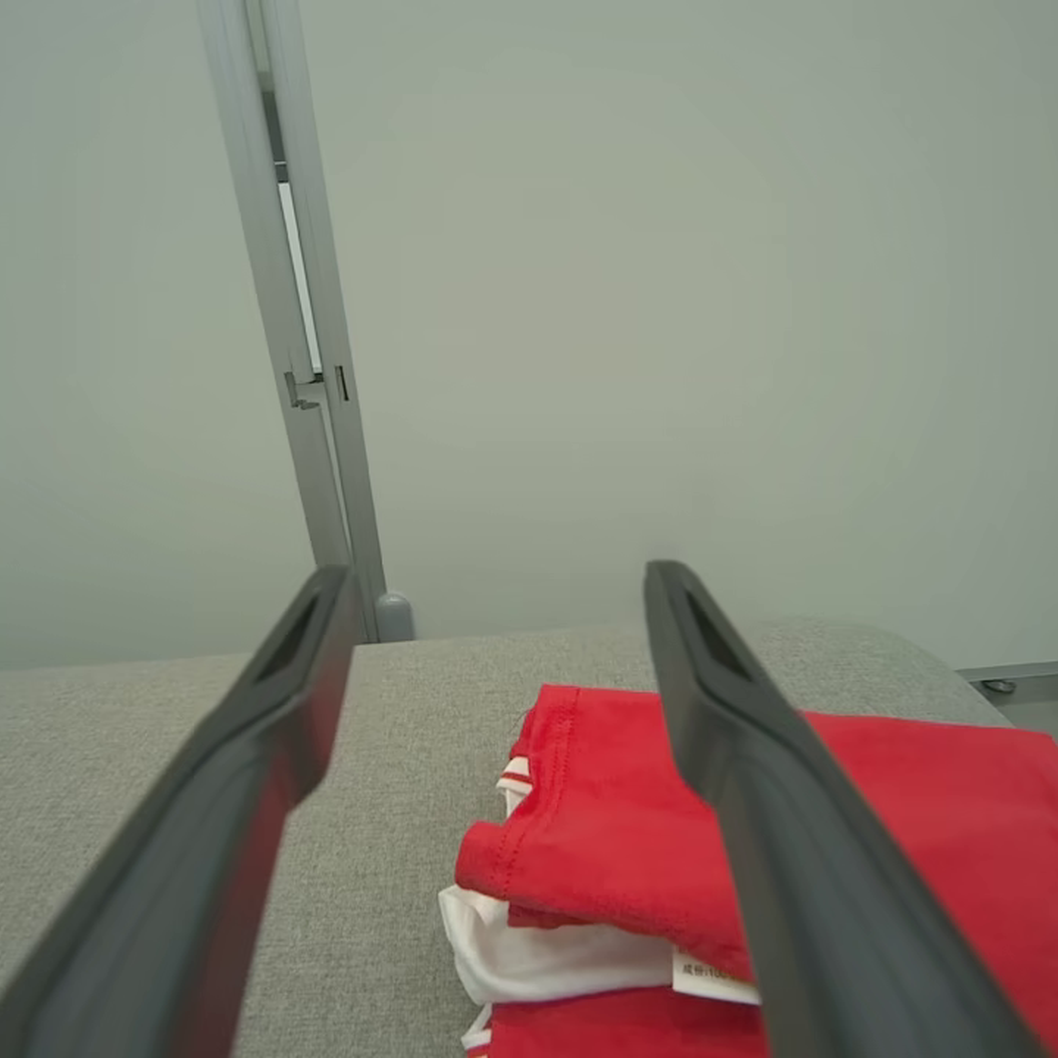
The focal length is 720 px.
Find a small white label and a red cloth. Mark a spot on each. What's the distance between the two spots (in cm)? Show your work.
Small white label: at (701, 979), depth ≈ 19.8 cm
Red cloth: at (603, 854), depth ≈ 21.6 cm
Offset across the image ≈ 3.7 cm
Depth offset = 21.6 − 19.8 = 1.8 cm
Straight-line distance = √(offset across the image² + depth offset²) = √(3.7² + 1.8²) = 4.1 cm
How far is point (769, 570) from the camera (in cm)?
71.3
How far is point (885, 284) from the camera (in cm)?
58.9
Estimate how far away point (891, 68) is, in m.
0.52
